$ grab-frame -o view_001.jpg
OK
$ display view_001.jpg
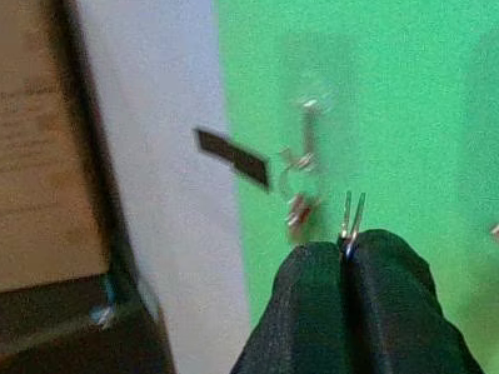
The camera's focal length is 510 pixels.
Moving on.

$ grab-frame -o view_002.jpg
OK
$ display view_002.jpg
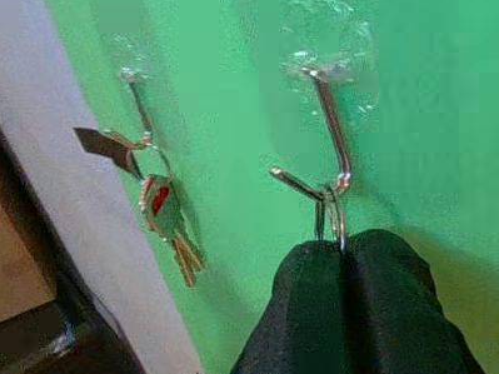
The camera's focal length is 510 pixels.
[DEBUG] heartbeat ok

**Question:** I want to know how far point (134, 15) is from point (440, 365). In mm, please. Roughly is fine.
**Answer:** 132

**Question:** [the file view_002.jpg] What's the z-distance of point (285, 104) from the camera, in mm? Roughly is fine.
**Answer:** 110

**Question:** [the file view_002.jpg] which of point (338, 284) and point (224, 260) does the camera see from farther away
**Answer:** point (224, 260)

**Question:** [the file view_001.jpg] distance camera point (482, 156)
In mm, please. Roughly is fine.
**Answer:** 121

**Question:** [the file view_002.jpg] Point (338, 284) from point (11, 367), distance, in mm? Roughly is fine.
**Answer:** 611

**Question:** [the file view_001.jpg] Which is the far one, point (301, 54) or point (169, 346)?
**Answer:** point (169, 346)

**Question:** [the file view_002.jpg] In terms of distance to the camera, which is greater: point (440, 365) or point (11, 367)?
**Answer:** point (11, 367)

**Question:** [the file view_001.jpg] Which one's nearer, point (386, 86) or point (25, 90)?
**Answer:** point (386, 86)

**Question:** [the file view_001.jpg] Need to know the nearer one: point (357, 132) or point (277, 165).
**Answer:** point (357, 132)

